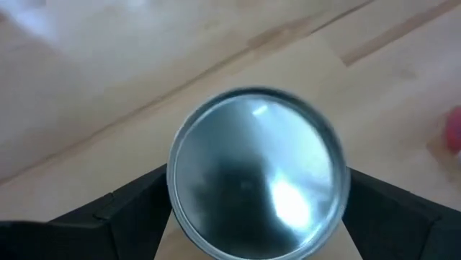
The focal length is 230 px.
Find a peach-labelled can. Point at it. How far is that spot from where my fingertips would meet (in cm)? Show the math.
Where the fingertips would meet: at (254, 173), depth: about 11.0 cm
Peach-labelled can: at (256, 170), depth: about 9.2 cm
Forward = object depth - fingertip depth = 9.2 - 11.0 = -1.8 cm
Right of the fingertips: about -0.1 cm
Down from the fingertips: about -0.4 cm
Straight-line distance = sqrt(forward^2 + right^2 + down^2) = sqrt((-1.8)^2 + (-0.1)^2 + (-0.4)^2) = 1.8 cm
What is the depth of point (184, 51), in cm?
21.0
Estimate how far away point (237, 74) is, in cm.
20.5
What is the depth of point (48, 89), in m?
0.201
